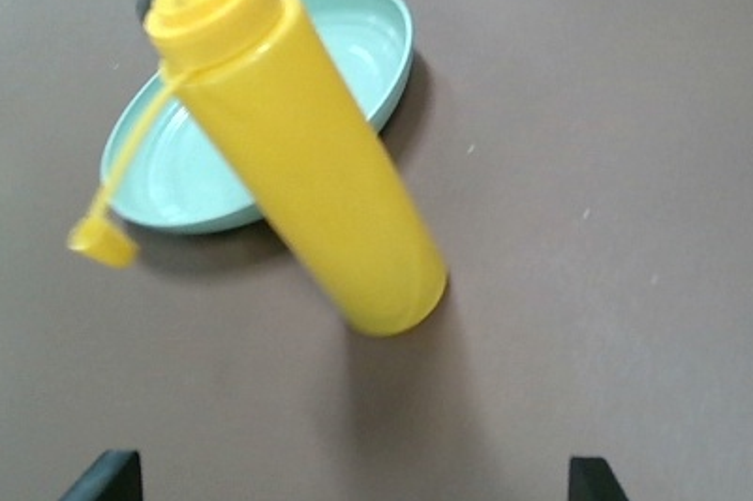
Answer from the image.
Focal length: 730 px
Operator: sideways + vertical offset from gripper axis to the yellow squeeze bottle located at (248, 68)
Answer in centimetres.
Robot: left by 3.3 / up by 9.3
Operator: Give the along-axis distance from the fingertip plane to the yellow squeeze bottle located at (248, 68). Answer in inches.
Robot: 1.9
